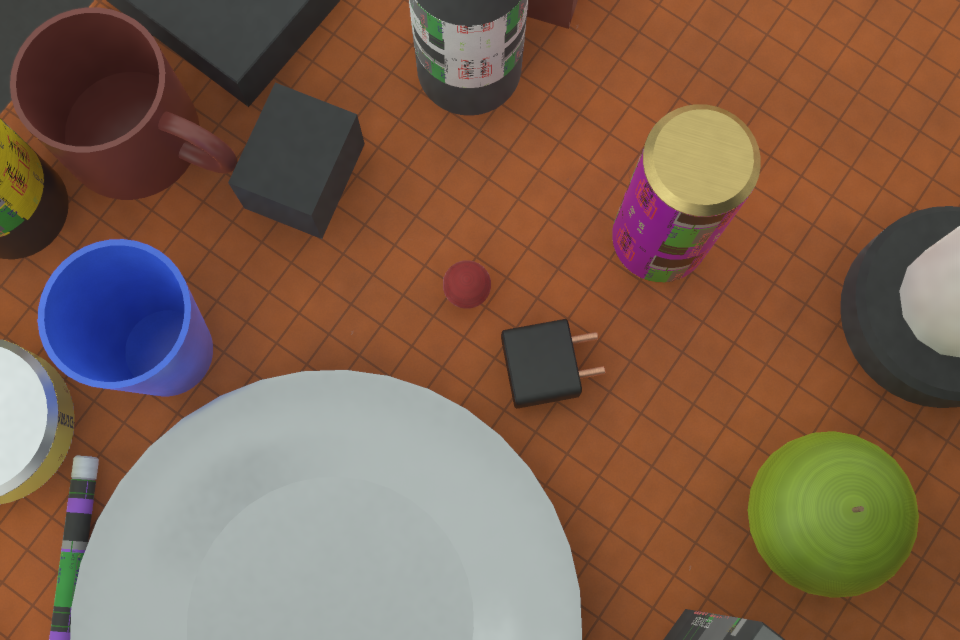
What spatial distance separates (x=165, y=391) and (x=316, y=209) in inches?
4.79

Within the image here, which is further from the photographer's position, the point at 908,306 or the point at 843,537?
the point at 908,306

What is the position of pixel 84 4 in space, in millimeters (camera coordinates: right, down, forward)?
(-550, -439, 1688)

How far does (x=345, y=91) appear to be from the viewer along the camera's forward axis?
27.18 inches

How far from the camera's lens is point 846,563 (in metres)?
0.570

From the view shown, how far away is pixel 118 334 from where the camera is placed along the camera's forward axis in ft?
2.114

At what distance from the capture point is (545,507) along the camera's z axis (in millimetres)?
622

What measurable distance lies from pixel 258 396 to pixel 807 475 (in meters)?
0.280

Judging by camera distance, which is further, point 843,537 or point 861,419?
point 861,419

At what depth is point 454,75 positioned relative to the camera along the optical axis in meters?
0.634

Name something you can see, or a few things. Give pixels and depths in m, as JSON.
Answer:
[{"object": "cup", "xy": [124, 321], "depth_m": 0.645}, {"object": "can", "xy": [684, 191], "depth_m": 0.539}]

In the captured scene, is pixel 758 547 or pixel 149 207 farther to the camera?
pixel 149 207

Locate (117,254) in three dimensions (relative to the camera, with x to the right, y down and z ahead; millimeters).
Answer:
(-173, -31, 579)

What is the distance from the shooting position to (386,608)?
0.628 meters

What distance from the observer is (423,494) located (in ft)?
2.093

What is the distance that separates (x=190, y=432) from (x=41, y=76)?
0.665 ft

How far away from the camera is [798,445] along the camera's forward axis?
59.7cm

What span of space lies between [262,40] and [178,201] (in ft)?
0.331
